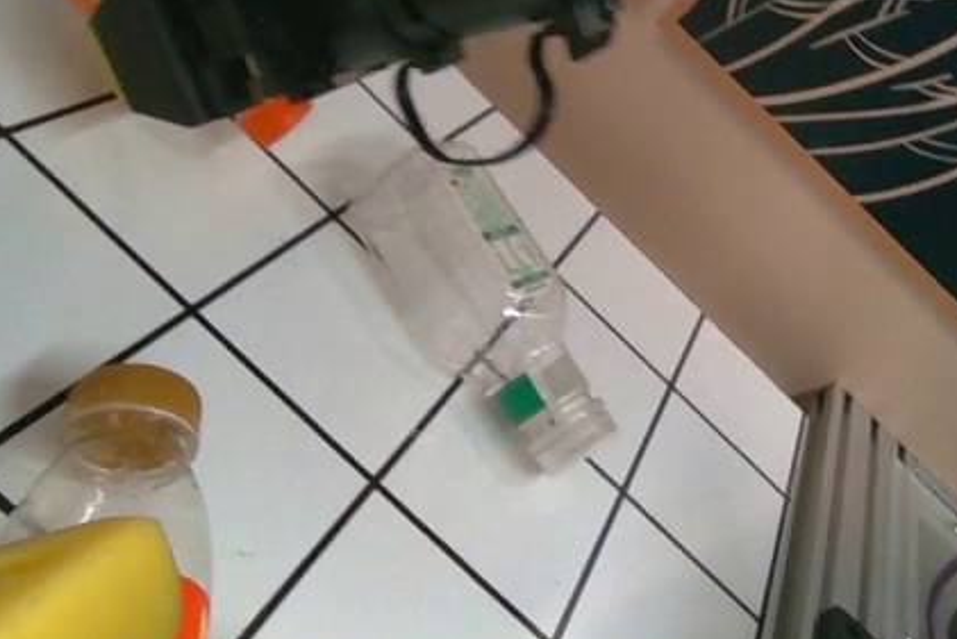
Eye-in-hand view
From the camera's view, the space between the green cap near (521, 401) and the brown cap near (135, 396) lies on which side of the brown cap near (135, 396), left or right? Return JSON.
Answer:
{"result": "right"}
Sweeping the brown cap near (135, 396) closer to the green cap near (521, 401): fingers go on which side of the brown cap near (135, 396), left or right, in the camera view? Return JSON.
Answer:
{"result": "left"}
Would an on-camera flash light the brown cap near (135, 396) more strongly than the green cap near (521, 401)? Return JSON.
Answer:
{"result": "yes"}
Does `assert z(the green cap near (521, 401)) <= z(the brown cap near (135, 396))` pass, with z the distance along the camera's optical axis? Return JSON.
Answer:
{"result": "no"}
